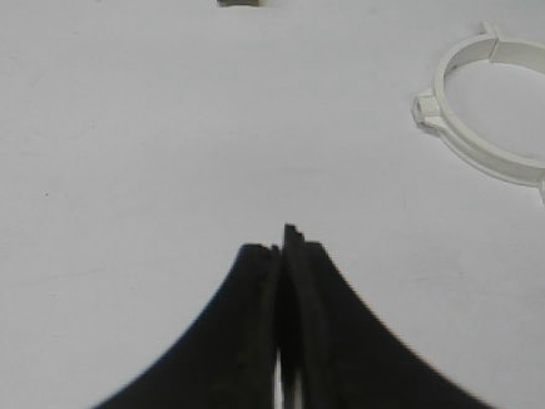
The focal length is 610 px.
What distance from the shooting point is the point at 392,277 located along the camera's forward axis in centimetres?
35.3

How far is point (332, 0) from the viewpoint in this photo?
18.85 inches

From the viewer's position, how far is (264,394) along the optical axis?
75mm

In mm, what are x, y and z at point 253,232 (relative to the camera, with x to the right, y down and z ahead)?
(-11, 16, 363)

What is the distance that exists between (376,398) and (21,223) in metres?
0.326

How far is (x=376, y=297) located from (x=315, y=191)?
7.5 cm

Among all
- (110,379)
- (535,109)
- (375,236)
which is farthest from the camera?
(535,109)

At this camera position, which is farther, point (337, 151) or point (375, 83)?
point (375, 83)

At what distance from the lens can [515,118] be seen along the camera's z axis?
0.422m

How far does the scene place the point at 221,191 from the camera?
37.7 cm

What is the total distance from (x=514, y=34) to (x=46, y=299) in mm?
379

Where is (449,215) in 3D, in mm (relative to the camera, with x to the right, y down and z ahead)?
(108, 6, 378)

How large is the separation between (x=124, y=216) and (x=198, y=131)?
0.250 feet

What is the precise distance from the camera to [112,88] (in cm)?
41.6

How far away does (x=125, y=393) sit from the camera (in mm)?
73

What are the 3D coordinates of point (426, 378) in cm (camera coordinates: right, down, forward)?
(1.8, 2.1, 7.6)

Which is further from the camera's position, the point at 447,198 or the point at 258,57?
the point at 258,57

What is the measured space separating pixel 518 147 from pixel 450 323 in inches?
5.51

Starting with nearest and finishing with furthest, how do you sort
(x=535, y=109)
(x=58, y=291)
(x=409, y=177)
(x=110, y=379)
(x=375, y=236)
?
(x=110, y=379) → (x=58, y=291) → (x=375, y=236) → (x=409, y=177) → (x=535, y=109)

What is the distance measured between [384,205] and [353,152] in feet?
0.140

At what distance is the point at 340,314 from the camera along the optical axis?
0.094 meters

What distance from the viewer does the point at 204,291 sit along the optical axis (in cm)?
34.2

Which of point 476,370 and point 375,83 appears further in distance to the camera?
point 375,83
